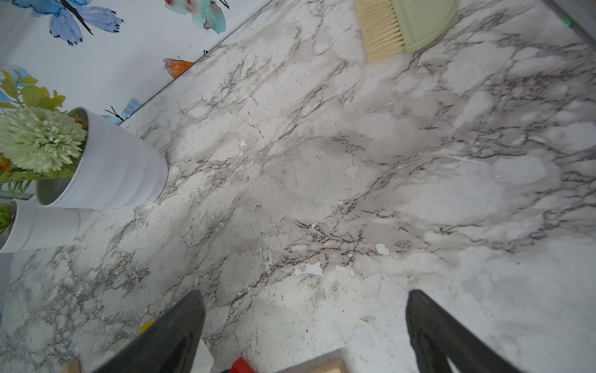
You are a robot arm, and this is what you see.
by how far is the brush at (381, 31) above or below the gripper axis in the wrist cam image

129 mm up

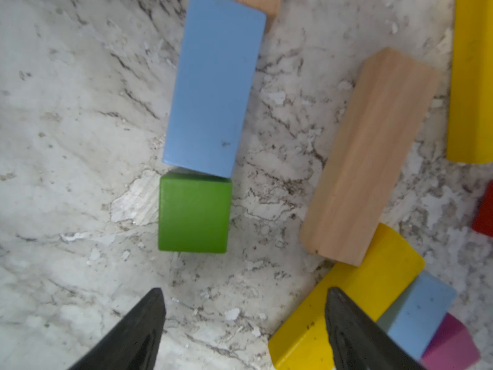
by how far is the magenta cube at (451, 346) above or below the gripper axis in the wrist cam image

43 mm down

